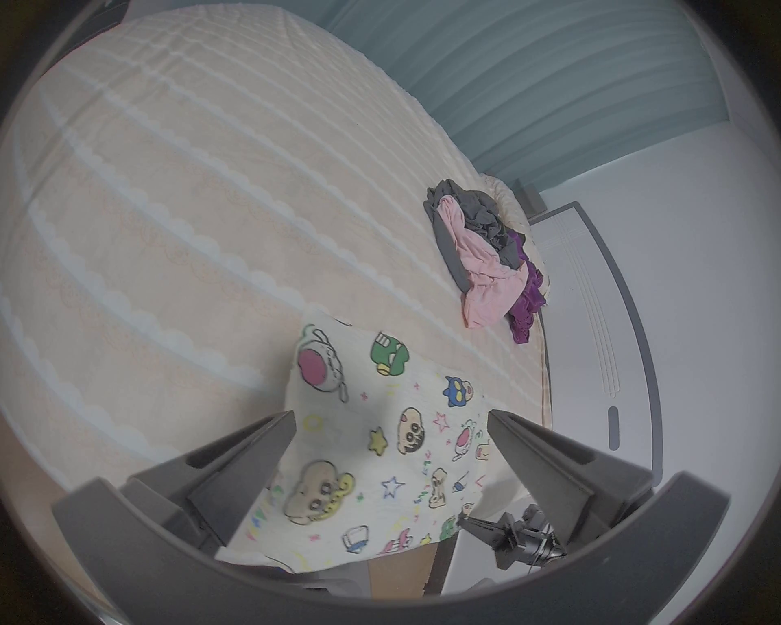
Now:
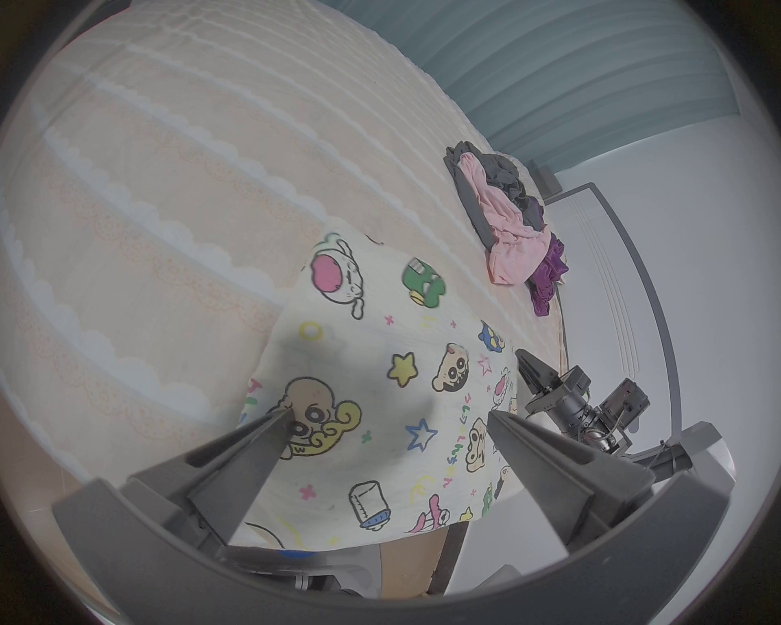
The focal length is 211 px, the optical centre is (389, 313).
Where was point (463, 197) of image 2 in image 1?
[441, 244]
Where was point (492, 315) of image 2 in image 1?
[465, 361]
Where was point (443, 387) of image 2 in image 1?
[405, 450]
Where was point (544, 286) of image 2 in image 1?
[522, 317]
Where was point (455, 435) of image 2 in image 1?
[422, 485]
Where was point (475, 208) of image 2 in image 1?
[452, 254]
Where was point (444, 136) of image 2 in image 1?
[427, 174]
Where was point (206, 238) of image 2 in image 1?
[204, 344]
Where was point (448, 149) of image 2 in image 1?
[429, 190]
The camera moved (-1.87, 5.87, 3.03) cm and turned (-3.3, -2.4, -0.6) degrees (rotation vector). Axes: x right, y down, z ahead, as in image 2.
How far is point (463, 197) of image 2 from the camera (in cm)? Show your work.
Match in image 1: (441, 244)
Lens distortion: too large to triangulate
Estimated depth: about 34.5 cm
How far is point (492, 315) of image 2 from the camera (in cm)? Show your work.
Match in image 1: (465, 361)
Lens distortion: small
Without the rotation = (465, 361) rotated by (3.3, 2.4, 0.6) degrees = (474, 350)
Parallax in y = 350 - 315 = 35 px
Pixels from centre = 350 - 313 = 37 px
Depth = (focal length * move down - pixels from centre * move ahead) / parallax = (211 * 5.87 - 37 * 3.03) / 35 = (1238.57 - 112.11) / 35 = 1126.46 / 35 = 32.2 cm
